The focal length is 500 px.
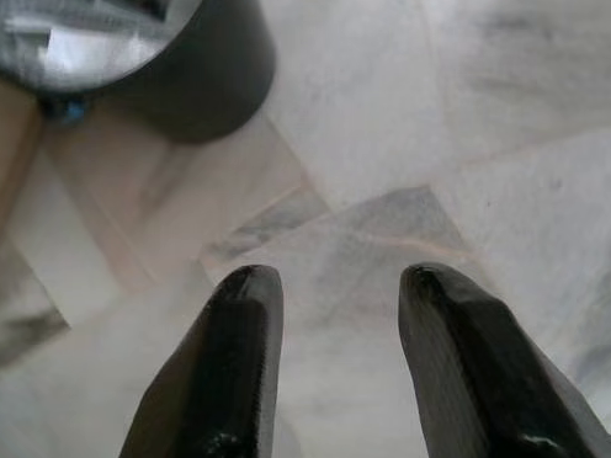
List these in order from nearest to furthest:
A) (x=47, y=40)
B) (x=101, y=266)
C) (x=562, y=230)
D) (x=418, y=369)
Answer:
(x=418, y=369) < (x=47, y=40) < (x=562, y=230) < (x=101, y=266)

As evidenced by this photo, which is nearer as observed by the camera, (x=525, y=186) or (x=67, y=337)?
(x=525, y=186)

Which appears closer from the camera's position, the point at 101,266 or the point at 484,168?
the point at 484,168

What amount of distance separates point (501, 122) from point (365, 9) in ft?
0.792

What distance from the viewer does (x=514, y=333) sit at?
6.9 centimetres

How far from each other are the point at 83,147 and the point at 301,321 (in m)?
0.463

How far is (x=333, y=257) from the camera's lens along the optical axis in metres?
0.671

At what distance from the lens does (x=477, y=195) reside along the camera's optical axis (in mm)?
638

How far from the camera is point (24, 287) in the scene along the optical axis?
0.822 meters

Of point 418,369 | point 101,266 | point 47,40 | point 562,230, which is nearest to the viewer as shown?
point 418,369

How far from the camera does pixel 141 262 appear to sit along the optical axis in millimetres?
760

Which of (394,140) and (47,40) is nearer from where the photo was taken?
(47,40)

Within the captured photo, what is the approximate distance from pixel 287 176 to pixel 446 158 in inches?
8.41

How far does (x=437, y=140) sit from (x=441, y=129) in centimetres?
1.5

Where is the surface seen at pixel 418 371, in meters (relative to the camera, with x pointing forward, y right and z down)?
(0.092, 0.021, 0.026)

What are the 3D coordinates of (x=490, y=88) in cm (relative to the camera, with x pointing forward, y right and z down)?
(64.9, 23.9, -18.2)

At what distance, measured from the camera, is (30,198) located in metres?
0.835

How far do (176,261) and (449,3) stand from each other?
51.9cm

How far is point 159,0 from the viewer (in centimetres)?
64.0

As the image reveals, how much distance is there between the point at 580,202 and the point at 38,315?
2.673 ft

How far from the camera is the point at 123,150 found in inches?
31.21

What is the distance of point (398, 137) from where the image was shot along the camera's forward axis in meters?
0.668

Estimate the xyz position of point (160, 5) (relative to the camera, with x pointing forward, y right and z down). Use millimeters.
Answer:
(643, -184, -284)
